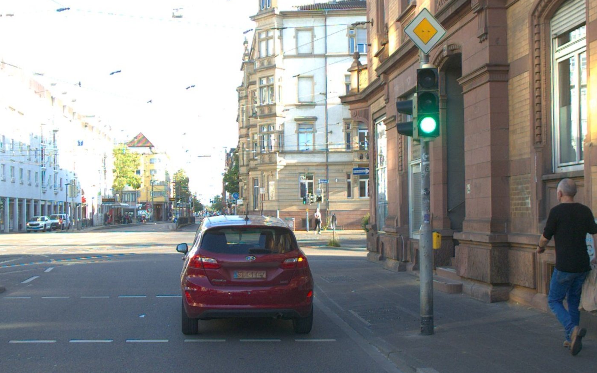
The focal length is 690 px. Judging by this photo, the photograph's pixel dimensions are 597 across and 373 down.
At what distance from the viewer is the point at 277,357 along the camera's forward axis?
7.66 metres

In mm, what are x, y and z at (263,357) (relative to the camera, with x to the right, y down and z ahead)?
(-400, 1854, 7821)

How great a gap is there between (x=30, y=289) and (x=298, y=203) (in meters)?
46.0

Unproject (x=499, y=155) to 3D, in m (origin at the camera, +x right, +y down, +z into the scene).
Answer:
(3.13, -0.46, 10.98)

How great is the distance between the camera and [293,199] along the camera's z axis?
194 feet

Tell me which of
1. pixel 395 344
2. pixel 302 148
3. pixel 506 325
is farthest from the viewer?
pixel 302 148

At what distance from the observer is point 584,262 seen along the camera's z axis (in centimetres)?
709

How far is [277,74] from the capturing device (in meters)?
58.8

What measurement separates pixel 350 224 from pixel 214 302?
168 ft

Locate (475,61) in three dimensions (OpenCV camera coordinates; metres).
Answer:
(2.92, -1.96, 11.69)

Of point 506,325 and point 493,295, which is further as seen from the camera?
point 493,295

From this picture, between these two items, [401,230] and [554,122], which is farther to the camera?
[401,230]

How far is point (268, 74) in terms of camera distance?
59.3 meters

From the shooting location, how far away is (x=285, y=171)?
59209 mm

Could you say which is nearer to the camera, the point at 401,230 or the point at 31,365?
the point at 31,365

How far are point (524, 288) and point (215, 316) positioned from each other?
5051 mm

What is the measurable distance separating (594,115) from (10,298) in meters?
9.78

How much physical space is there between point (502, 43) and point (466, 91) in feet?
3.56

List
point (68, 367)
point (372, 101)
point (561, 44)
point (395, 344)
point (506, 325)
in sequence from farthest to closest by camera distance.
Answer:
1. point (372, 101)
2. point (561, 44)
3. point (506, 325)
4. point (395, 344)
5. point (68, 367)

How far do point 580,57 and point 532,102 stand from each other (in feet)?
3.26

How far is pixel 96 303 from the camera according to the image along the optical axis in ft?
38.0

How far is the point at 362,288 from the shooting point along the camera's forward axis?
44.3 ft

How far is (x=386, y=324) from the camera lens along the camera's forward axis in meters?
9.60
